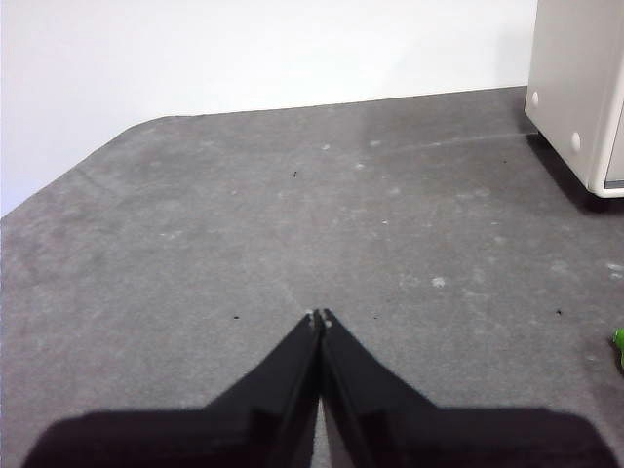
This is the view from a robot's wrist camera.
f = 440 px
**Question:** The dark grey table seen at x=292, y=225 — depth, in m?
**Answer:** I'd say 0.433 meters.

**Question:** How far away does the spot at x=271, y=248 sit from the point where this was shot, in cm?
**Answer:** Close to 40.3 centimeters.

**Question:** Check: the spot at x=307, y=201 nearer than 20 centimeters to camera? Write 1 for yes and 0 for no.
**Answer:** 0

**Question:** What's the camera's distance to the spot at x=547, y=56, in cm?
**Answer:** It's about 43.8 centimeters away.

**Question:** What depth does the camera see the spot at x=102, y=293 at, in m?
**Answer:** Roughly 0.375 meters from the viewpoint.

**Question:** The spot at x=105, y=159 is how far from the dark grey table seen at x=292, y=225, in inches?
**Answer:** About 15.6 inches apart.

